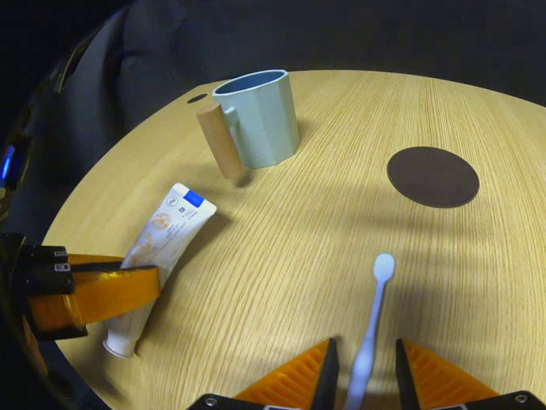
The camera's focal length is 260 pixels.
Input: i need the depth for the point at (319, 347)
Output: About 12.0 cm from the camera.
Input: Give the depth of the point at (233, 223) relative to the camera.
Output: About 22.7 cm.
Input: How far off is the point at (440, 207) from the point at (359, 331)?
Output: Around 13.2 cm, point to point.
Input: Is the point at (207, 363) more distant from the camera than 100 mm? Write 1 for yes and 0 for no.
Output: 1
